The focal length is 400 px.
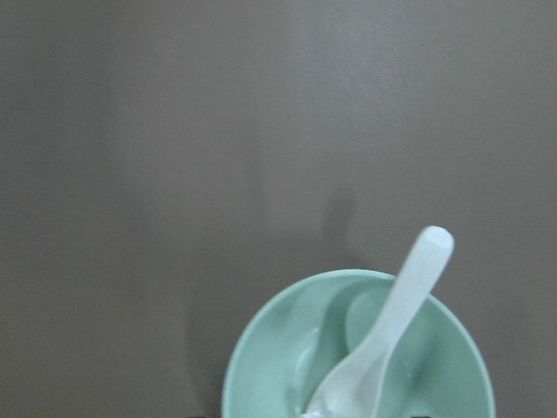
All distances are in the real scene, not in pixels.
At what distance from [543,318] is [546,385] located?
4.3cm

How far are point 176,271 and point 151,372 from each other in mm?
64

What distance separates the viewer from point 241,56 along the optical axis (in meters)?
0.288

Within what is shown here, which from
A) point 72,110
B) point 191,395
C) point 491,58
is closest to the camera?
point 191,395

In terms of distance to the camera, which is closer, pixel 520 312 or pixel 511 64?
pixel 520 312

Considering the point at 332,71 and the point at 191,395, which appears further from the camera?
the point at 332,71

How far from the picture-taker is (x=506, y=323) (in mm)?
268

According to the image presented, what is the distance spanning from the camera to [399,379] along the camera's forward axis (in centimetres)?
26.3

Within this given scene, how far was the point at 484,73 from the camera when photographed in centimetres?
29.6

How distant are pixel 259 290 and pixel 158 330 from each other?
6.8 centimetres

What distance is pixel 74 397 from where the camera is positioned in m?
0.249

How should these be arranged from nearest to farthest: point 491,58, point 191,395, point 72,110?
point 191,395
point 72,110
point 491,58

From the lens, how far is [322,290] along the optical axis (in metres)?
0.251

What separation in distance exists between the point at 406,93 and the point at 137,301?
0.233 m

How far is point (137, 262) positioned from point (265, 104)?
0.450ft

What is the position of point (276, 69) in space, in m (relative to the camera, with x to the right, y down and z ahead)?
(-0.002, -0.101, 0.287)

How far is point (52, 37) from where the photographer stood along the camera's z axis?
0.283 meters

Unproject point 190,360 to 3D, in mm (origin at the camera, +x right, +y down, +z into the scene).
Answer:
(-56, 95, 256)

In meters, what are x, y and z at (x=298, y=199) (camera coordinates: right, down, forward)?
(0.013, -0.007, 0.273)

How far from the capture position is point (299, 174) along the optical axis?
0.905 feet

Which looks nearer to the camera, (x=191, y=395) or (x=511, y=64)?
(x=191, y=395)

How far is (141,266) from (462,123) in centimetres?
24.3

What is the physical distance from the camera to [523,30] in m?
0.305
